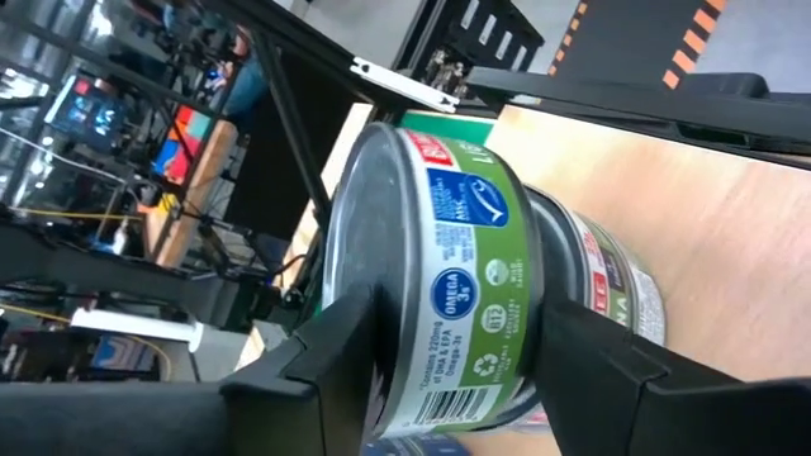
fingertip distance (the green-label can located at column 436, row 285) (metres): 0.027
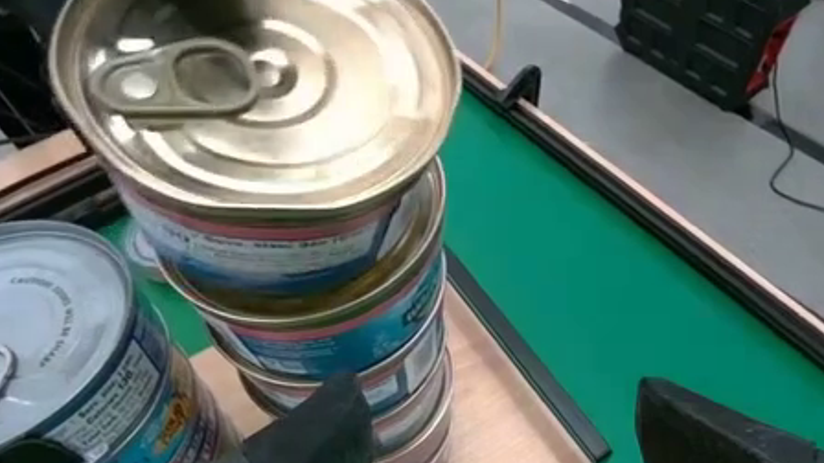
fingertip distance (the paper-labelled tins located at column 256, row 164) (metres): 0.072
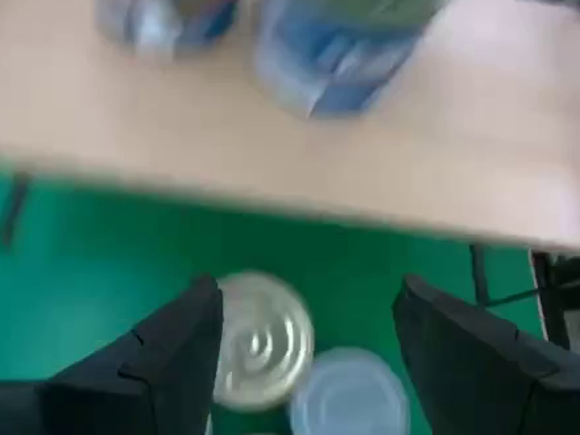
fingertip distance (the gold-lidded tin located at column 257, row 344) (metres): 0.193
